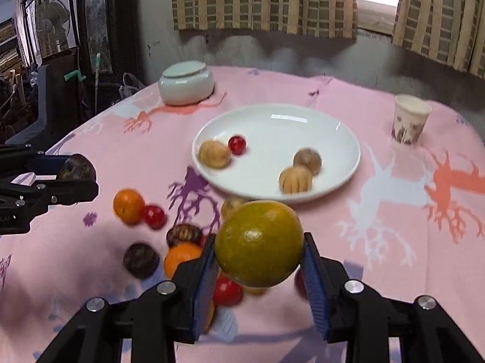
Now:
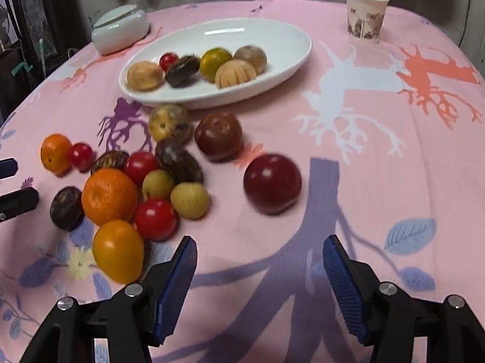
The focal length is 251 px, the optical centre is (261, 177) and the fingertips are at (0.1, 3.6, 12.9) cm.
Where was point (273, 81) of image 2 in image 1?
[326, 191]
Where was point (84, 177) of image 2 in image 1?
[156, 236]
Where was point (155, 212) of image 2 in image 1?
[226, 288]
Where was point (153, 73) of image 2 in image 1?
[224, 155]
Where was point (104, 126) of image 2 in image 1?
[175, 192]
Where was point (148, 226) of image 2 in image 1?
[220, 296]
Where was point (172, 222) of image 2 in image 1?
[238, 295]
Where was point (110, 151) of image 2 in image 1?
[183, 221]
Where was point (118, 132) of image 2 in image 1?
[190, 203]
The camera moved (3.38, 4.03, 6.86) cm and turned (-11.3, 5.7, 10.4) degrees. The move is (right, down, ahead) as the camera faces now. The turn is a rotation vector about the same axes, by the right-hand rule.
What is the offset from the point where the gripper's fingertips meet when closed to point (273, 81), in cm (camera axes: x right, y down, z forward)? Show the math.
In image 1: (326, 191)
Lens distortion: too large to triangulate
Depth ≈ 22.9 cm
Right of the camera ≈ 1.1 cm
Down from the camera ≈ -9.2 cm
From the fingertips = (right, down, depth) - fingertips = (1.1, -9.2, 22.9) - (0.1, 3.6, 12.9) = (1.0, -12.8, 10.0) cm
Between the fingers? no
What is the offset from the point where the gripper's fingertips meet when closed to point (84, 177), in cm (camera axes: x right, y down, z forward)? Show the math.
In image 1: (156, 236)
Lens distortion: too large to triangulate
Depth ≈ 21.3 cm
Right of the camera ≈ -18.4 cm
Down from the camera ≈ 0.0 cm
From the fingertips = (right, down, depth) - fingertips = (-18.4, 0.0, 21.3) - (0.1, 3.6, 12.9) = (-18.5, -3.6, 8.4) cm
Between the fingers? no
